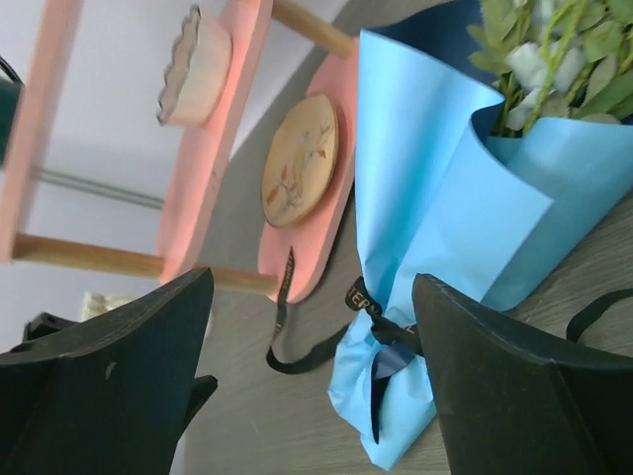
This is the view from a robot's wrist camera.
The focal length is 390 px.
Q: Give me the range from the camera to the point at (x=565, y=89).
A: 273 millimeters
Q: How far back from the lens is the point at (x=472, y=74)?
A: 338 millimeters
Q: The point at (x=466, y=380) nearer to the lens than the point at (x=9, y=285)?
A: Yep
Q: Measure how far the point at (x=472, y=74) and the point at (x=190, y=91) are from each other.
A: 282 millimeters
